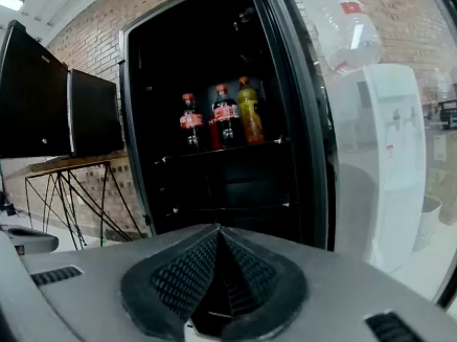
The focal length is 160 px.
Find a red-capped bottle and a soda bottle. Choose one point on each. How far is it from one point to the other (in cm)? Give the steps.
Red-capped bottle: pixel (190, 120), depth ~ 39.1 cm
Soda bottle: pixel (226, 110), depth ~ 37.3 cm
Gap in the image plane ~ 9.2 cm
Depth gap = 39.1 - 37.3 = 1.8 cm
Distance = sqrt(gap in the image plane**2 + depth gap**2) = sqrt(9.2**2 + 1.8**2) = 9.4 cm
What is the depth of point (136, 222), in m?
1.082
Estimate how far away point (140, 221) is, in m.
1.074
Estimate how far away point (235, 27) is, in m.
0.306
